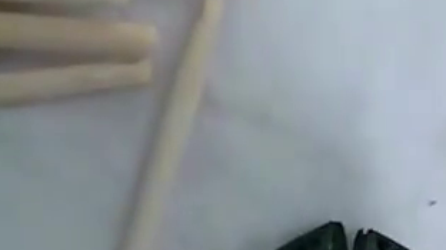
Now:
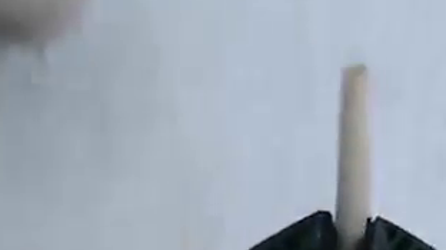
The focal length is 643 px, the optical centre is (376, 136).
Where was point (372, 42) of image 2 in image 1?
out of view
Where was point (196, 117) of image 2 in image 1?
out of view
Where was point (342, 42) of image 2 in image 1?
out of view
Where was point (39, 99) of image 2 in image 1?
out of view
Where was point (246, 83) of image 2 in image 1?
out of view
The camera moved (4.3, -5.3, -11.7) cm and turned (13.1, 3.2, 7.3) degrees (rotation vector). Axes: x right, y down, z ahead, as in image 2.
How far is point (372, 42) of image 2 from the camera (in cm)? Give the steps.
Same point in image 1: out of view, so can't triangulate
Depth ≈ 25.0 cm
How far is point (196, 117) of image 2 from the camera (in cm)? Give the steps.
Same point in image 1: out of view, so can't triangulate
Depth ≈ 23.5 cm
